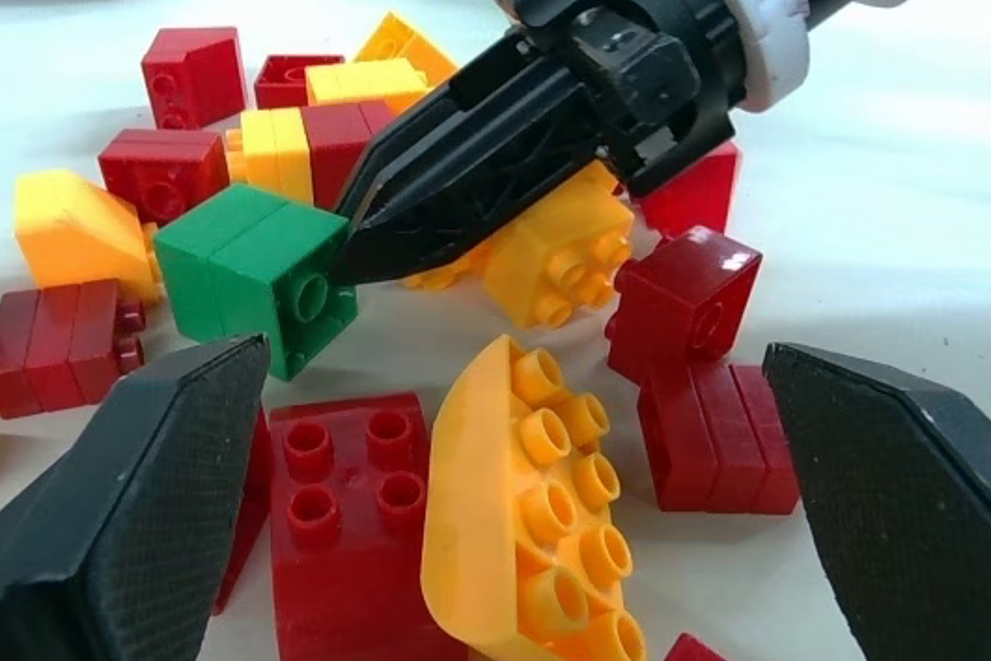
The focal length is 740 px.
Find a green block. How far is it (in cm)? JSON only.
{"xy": [273, 292], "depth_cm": 16.7}
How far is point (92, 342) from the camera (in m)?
0.17
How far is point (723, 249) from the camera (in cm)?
18.8
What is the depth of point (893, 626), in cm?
7.3
